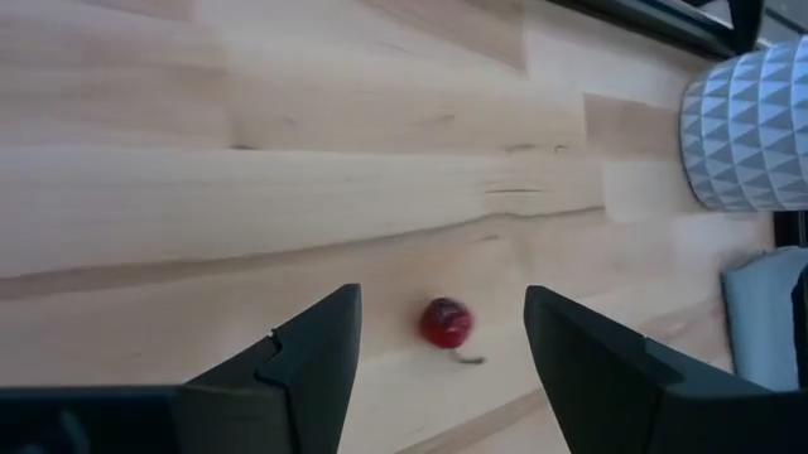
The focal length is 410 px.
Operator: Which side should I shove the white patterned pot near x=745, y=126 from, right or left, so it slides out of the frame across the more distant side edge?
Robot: right
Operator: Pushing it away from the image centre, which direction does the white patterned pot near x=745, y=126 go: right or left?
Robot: right
